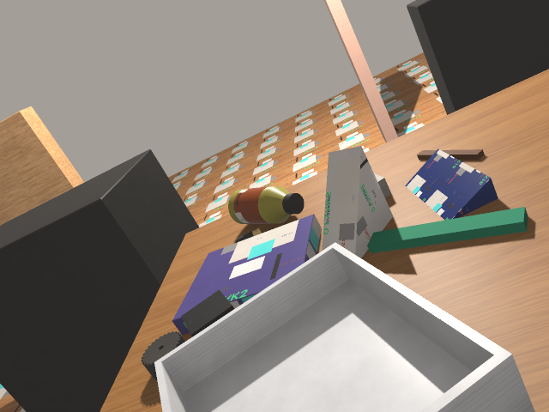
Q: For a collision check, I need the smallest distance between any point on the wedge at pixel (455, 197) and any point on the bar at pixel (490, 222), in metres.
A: 0.011
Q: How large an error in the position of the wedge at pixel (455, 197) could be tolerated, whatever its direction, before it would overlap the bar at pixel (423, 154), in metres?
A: 0.015
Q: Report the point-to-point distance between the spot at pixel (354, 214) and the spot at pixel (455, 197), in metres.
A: 0.109
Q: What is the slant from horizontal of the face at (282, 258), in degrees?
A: 0
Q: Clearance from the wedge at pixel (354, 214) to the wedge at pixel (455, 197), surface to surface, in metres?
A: 0.039
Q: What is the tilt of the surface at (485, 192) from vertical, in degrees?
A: 1
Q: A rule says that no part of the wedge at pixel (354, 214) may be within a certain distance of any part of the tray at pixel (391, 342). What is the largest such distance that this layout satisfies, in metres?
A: 0.021
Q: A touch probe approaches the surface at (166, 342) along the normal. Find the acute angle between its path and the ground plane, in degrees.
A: 88
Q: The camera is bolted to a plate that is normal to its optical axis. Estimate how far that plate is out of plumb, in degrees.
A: 20
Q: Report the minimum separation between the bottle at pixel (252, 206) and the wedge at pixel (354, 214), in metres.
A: 0.101
